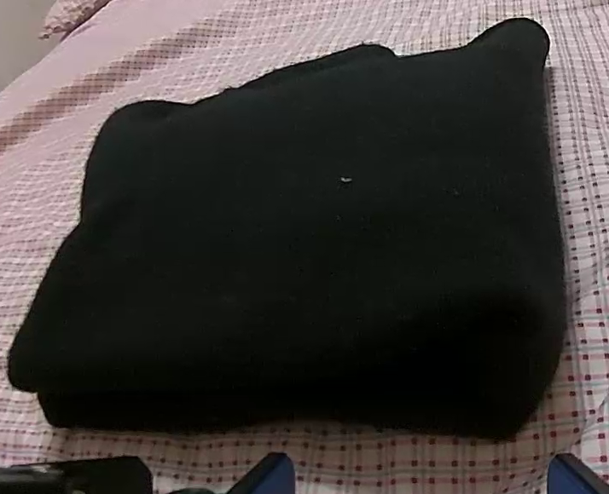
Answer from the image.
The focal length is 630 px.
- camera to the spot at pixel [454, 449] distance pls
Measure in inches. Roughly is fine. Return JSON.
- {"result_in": 7}
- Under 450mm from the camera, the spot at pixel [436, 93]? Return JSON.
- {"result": true}
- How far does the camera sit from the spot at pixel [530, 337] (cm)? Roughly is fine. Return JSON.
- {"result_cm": 17}
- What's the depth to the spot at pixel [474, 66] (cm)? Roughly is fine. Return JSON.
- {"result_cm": 27}
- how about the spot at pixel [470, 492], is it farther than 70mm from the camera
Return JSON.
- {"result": true}
